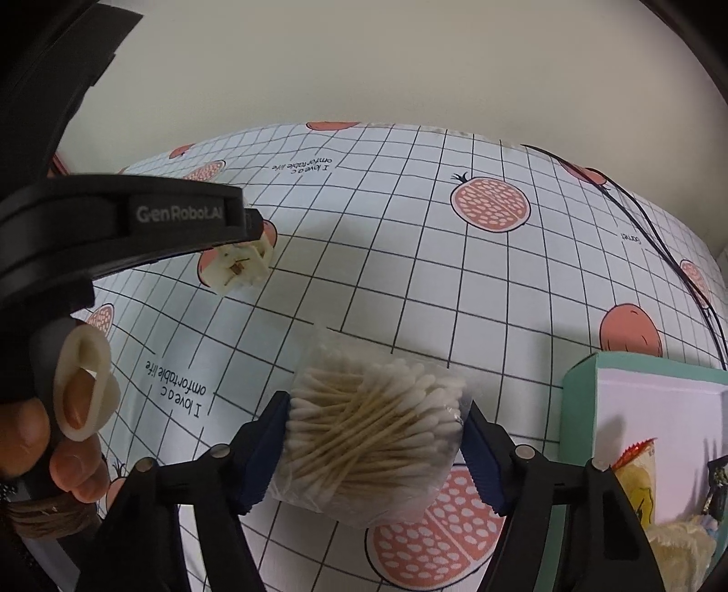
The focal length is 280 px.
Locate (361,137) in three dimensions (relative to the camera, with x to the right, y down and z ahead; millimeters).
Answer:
(-9, -194, 251)

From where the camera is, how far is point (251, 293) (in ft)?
0.552

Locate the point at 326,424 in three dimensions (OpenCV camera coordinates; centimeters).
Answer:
(-1.6, 3.9, 10.1)

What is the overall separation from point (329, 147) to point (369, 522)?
0.990 ft

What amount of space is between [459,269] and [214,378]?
160mm

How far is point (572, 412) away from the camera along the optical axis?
10.2 centimetres

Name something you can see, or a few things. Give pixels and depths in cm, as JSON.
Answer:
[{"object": "grid-printed tablecloth", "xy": [386, 255], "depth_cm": 17.0}, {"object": "mint-green box", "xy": [586, 401], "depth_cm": 9.2}]

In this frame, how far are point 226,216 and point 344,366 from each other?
2.82 inches

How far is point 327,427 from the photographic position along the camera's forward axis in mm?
100

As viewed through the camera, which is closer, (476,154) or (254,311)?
(254,311)

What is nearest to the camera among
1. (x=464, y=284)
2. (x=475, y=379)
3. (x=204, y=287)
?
(x=475, y=379)

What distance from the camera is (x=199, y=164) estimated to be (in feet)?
0.940

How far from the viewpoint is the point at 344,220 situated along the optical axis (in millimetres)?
189

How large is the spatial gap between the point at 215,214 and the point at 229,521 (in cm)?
8.2

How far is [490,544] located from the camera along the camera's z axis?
0.296 feet

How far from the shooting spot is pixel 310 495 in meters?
0.091

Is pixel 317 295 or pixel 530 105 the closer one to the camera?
pixel 317 295

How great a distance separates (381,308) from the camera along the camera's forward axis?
0.154m
